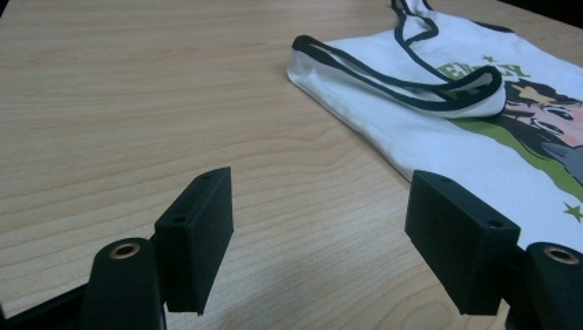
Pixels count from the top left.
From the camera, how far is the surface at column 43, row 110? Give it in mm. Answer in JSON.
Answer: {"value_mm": 193}
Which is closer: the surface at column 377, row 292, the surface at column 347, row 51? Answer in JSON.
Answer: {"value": "surface at column 377, row 292"}
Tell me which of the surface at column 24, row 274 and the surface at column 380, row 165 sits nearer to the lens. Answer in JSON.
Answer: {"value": "surface at column 24, row 274"}
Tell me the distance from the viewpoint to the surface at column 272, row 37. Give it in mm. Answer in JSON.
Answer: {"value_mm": 327}
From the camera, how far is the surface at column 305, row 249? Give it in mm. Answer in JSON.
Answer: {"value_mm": 139}
